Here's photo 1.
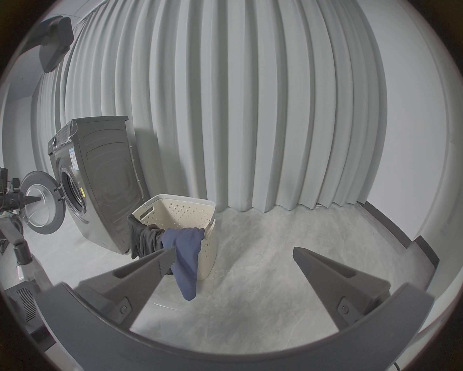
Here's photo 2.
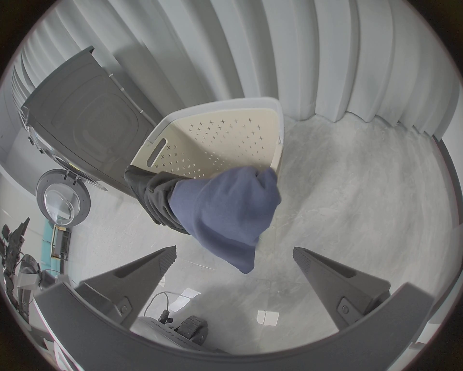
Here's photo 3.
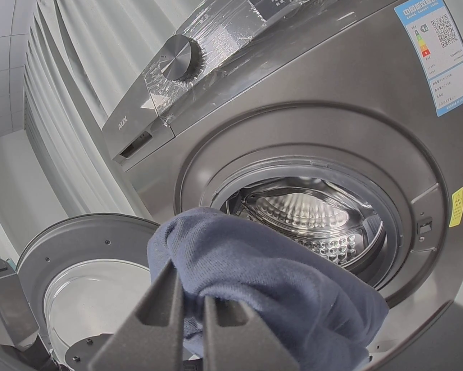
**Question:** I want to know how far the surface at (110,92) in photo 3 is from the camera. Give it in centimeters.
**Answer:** 92.9 cm

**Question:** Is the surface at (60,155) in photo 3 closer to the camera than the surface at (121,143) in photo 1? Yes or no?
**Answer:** No

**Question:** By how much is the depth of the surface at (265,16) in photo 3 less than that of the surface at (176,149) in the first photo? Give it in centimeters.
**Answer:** 78.5 cm

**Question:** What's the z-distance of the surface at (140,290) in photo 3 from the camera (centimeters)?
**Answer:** 28.6 cm

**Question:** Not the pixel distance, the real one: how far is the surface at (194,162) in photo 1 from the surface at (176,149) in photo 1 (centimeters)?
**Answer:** 20.0 cm

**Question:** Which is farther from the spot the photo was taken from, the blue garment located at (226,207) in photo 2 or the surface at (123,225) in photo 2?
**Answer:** The surface at (123,225) in photo 2

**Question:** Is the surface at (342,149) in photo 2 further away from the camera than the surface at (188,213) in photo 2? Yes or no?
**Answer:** Yes

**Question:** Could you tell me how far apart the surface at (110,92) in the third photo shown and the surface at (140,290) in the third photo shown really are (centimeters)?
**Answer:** 117.2 cm

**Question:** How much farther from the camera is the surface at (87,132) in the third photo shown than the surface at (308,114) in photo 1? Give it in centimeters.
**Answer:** 33.9 cm

